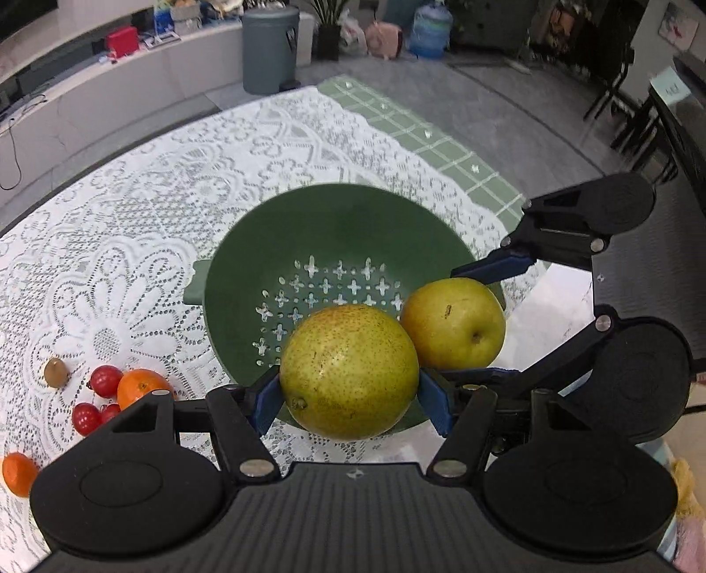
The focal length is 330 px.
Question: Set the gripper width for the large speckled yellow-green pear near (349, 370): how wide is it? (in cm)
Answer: Approximately 5.7 centimeters.

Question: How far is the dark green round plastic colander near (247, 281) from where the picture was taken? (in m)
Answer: It's 0.252 meters away.

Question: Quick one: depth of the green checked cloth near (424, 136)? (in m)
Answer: 0.467 meters, roughly.

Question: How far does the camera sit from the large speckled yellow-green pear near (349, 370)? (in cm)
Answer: Looks like 11.8 centimeters.

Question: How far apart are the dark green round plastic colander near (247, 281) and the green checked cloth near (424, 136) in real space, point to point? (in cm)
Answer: It comes to 37.5 centimeters.

